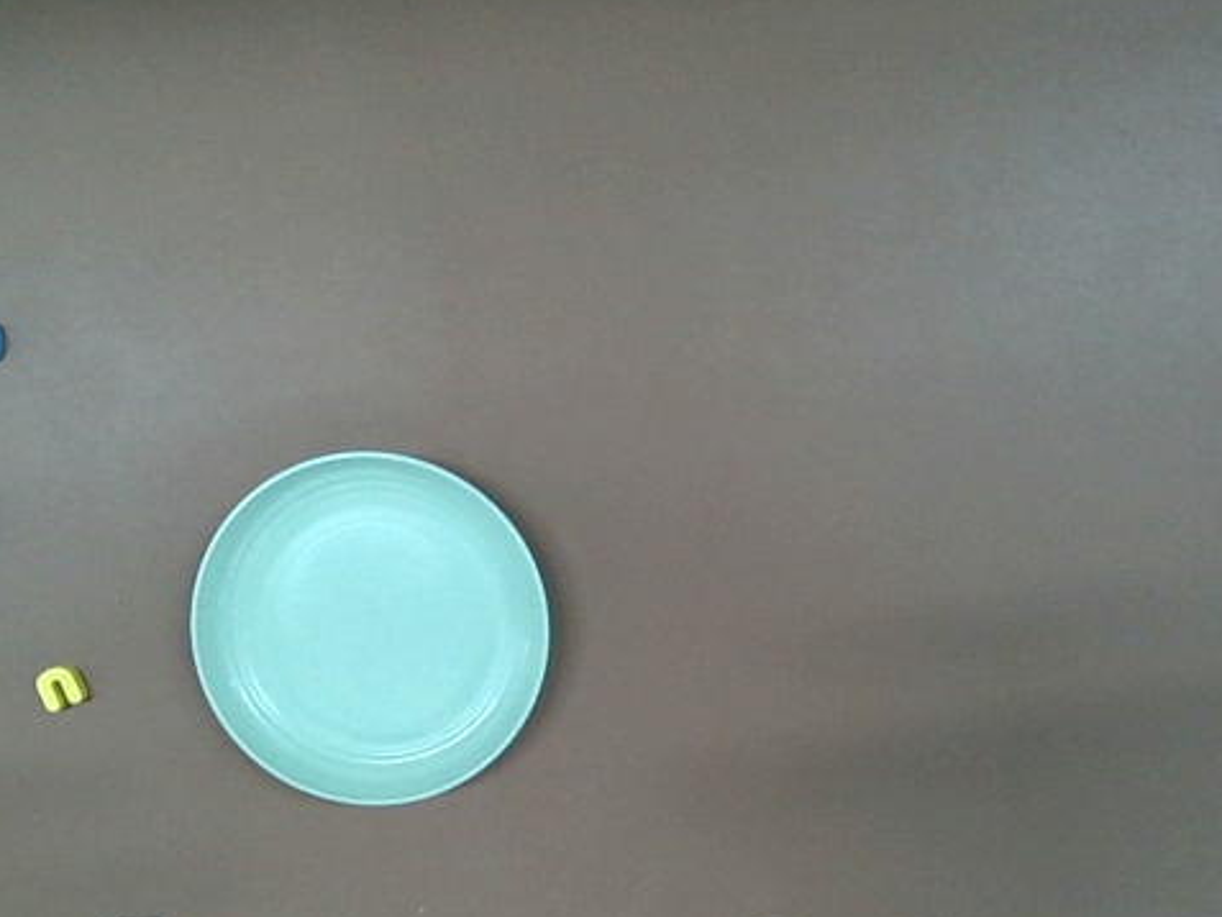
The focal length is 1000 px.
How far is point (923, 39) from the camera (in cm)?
52.0
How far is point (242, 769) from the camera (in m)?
0.587
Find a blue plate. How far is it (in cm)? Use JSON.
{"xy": [367, 616], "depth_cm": 56.6}
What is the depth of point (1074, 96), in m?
0.522
